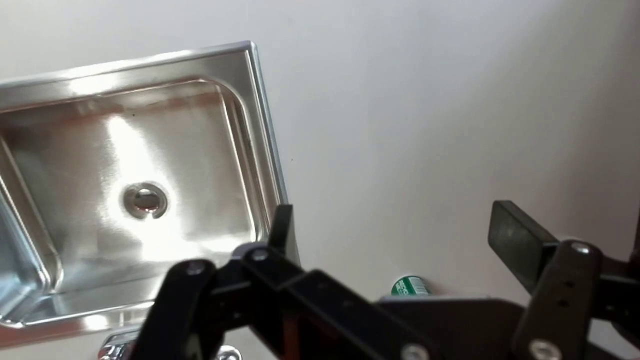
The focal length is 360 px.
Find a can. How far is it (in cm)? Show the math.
Pixel: (410, 285)
Opposite edges: (393, 285), (426, 284)
Size in the image = √((426 - 393)² + (285 - 284)²) = 33 px
Real size ≈ 4.8 cm
Distance from the camera = focal length × real size / size in the image = 360 × 4.8 / 33 = 52.4 cm
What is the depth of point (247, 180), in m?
0.577
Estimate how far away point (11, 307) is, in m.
0.539
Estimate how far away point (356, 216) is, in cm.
52.0
